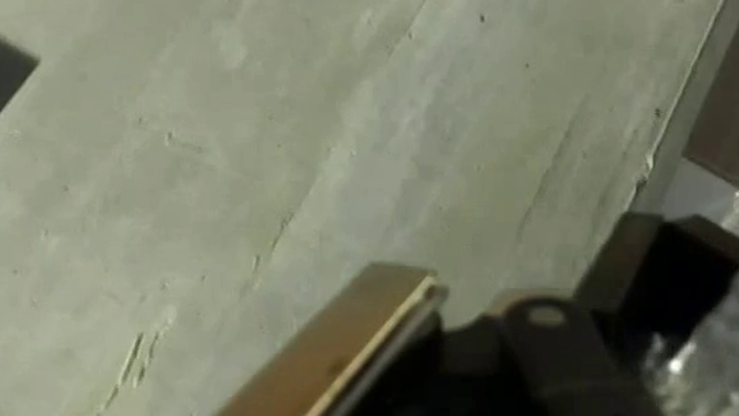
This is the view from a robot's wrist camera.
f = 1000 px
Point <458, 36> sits 512 mm from the camera.
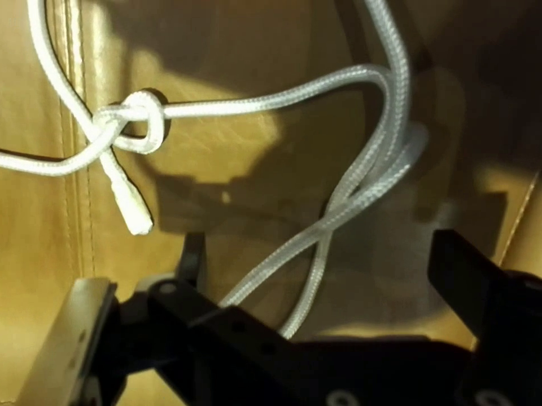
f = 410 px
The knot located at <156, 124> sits 170 mm from the camera.
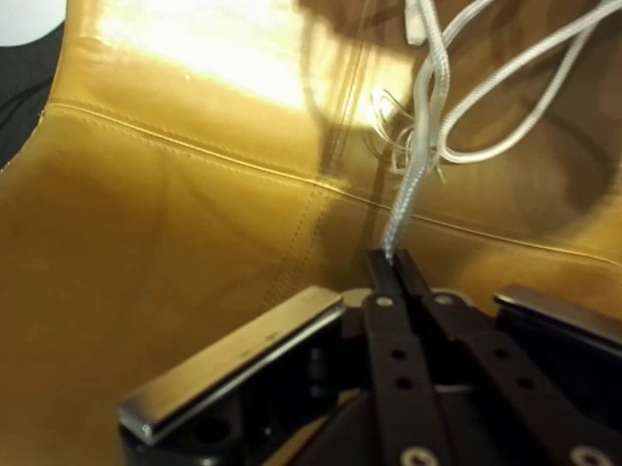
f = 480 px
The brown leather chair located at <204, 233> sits 300 mm from the camera.
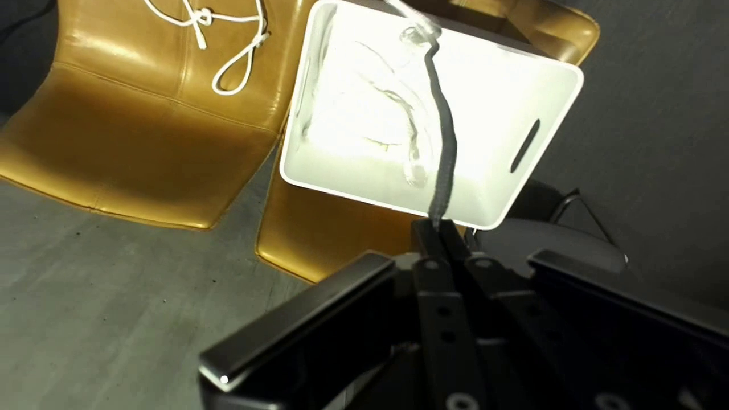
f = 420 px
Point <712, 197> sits 1683 mm from the camera.
